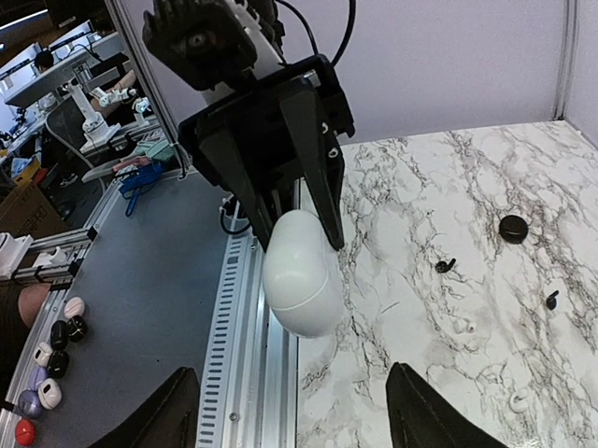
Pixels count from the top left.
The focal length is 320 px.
Along the viewing direction, how far away is the white charging case at <302, 280>?
a. 8.7 inches
b. 4.2 inches
b.
how do i move the hand so it points straight at the white charging case at <302, 280>, left/right and up/down
a. right 0.1 inches and down 0.9 inches
b. right 0.1 inches and up 0.9 inches
b.
